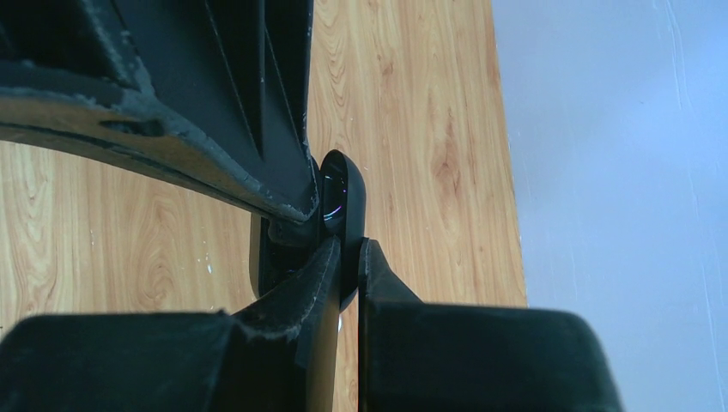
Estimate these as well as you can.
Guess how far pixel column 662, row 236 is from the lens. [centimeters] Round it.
45
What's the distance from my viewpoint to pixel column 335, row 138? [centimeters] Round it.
45
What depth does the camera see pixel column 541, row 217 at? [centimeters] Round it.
59
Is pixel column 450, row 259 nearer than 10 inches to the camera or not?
No.
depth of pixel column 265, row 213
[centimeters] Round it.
12
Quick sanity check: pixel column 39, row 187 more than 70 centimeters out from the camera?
No.
